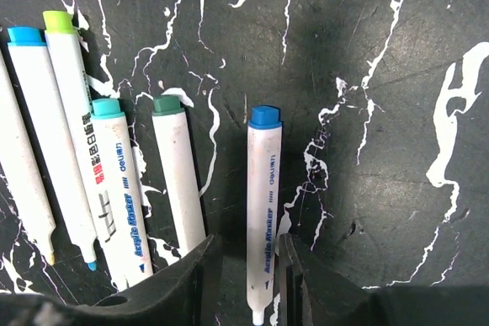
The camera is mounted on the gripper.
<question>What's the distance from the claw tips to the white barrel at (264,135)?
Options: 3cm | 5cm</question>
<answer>5cm</answer>
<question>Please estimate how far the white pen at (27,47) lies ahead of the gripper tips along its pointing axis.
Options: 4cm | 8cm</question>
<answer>4cm</answer>
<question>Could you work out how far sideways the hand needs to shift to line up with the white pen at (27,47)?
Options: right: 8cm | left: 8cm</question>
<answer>left: 8cm</answer>
